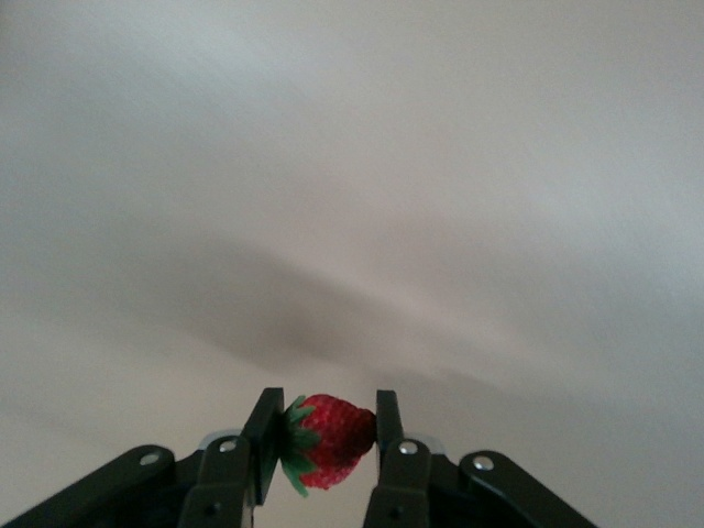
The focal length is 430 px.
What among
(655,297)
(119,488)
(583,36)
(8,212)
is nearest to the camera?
(119,488)

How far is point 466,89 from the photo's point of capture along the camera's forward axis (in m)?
0.175

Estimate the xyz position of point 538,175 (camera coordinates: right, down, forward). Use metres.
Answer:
(0.078, -0.040, 0.180)

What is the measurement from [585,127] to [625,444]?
0.151 metres

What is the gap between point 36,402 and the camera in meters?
0.236

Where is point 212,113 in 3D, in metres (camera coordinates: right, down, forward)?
(-0.063, -0.069, 0.189)

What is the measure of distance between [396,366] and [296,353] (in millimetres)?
50

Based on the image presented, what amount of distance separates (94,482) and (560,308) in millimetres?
183

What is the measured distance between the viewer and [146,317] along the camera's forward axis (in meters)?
0.216

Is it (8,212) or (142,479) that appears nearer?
(142,479)

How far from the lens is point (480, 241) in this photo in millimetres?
189

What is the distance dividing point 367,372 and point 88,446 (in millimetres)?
167

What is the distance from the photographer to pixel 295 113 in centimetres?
18.5

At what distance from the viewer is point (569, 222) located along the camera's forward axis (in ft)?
0.601

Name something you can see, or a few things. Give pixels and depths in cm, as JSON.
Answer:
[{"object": "red strawberry", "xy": [339, 438], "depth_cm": 13.7}]

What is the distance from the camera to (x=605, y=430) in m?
0.204

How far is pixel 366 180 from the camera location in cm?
18.8

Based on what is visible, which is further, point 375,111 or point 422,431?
point 422,431
